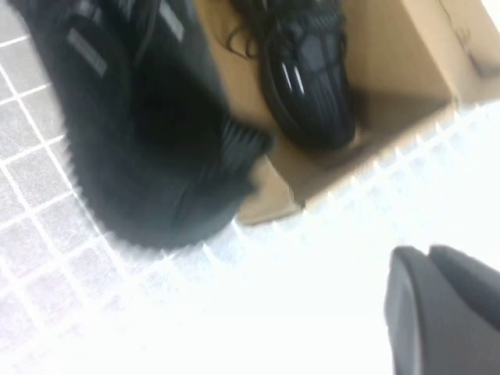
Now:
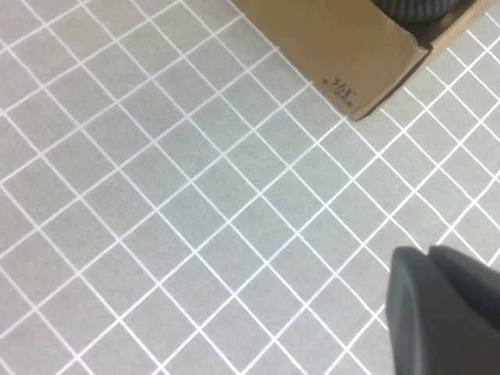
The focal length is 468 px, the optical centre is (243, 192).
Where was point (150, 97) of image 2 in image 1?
[39, 164]
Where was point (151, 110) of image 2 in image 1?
[36, 178]
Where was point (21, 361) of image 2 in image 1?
out of view
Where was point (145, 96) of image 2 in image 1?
[34, 162]
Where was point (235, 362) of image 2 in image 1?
out of view
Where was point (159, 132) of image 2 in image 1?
[40, 203]
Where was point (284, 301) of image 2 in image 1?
out of view
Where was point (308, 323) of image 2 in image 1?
out of view
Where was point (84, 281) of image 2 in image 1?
out of view
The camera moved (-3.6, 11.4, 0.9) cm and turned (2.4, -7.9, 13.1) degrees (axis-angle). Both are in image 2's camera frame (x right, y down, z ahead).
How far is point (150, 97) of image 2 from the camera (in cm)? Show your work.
Same point in image 1: (39, 164)
Lens distortion: small
Without the rotation = (39, 164) rotated by (-2.4, 7.9, -13.1) degrees = (113, 222)
Disparity in y = 222 - 97 = 125 px
Pixels from centre = 222 - 192 = 30 px
Depth = (focal length × move down - pixels from centre × move ahead) / disparity = (468 × 11.4 - 30 × 0.9) / 125 = (5335.2 - 27) / 125 = 5308.2 / 125 = 42.5 cm
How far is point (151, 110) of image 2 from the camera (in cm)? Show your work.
Same point in image 1: (36, 178)
Lens distortion: small
Without the rotation = (36, 178) rotated by (-2.4, 7.9, -13.1) degrees = (113, 236)
Disparity in y = 236 - 110 = 126 px
Pixels from centre = 236 - 192 = 44 px
Depth = (focal length × move down - pixels from centre × move ahead) / disparity = (468 × 11.4 - 44 × 0.9) / 126 = (5335.2 - 39.6) / 126 = 5295.6 / 126 = 42.0 cm
